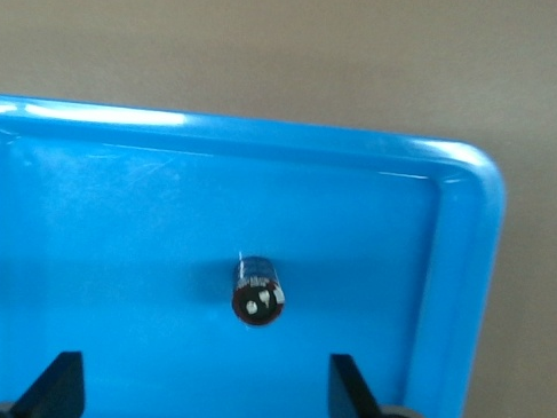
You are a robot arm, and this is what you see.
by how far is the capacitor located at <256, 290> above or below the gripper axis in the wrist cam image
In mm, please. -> 11 millimetres up
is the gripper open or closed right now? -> The gripper is open, with its two black fingers apart.
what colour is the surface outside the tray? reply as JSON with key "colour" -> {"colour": "beige"}
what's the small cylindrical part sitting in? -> It's sitting in the blue tray.
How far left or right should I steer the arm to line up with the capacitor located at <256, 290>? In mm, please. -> 23 millimetres right
